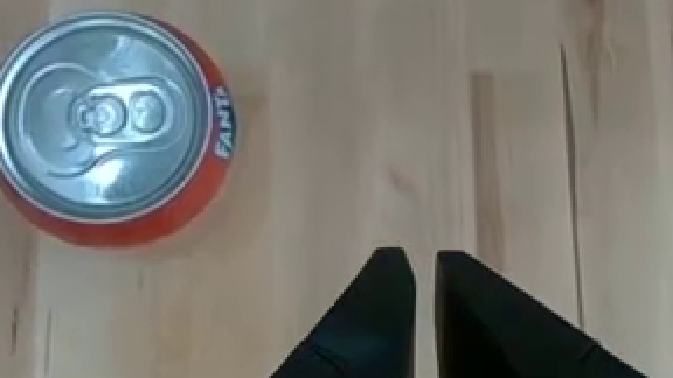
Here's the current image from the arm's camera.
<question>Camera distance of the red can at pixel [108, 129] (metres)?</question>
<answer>~0.190 metres</answer>
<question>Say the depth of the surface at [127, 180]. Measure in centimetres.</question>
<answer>~19.0 centimetres</answer>
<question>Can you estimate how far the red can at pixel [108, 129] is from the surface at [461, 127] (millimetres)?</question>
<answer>~176 millimetres</answer>
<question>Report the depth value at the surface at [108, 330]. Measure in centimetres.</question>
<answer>~30.1 centimetres</answer>
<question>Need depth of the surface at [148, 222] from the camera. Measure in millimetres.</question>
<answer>~195 millimetres</answer>
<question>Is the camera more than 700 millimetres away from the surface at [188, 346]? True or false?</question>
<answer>false</answer>
